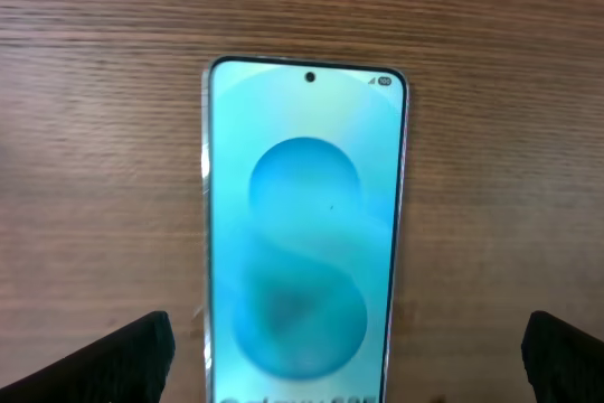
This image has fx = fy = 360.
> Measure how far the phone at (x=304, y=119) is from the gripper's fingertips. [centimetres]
The phone at (x=304, y=119) is located 7.1 cm from the end effector's fingertips.
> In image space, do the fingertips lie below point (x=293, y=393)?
No.
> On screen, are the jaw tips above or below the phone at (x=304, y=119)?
In the frame, the jaw tips are below the phone at (x=304, y=119).
